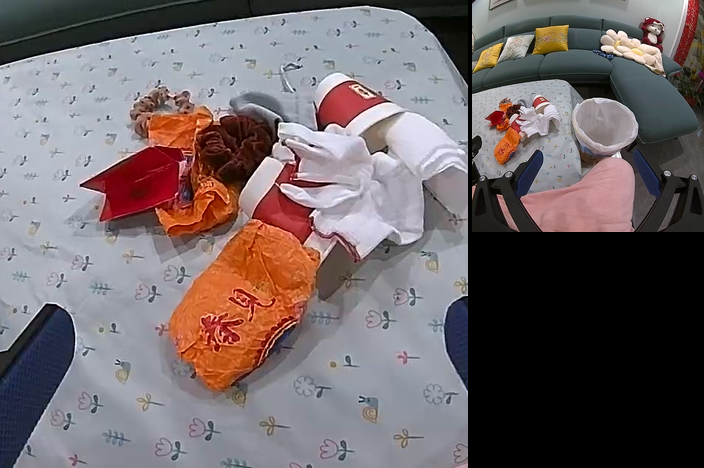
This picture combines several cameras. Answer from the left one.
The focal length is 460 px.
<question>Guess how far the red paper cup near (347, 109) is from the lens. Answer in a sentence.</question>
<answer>The red paper cup near (347, 109) has a depth from the camera of 43.6 cm.</answer>
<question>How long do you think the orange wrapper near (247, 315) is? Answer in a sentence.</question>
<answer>At its longest, the orange wrapper near (247, 315) measures roughly 12.6 cm.</answer>
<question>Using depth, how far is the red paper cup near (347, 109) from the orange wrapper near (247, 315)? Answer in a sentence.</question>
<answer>Measured point to point, the red paper cup near (347, 109) and the orange wrapper near (247, 315) are 22.2 cm apart.</answer>
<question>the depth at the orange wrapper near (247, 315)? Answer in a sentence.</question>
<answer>The orange wrapper near (247, 315) appears at a camera distance of 32.6 cm.</answer>
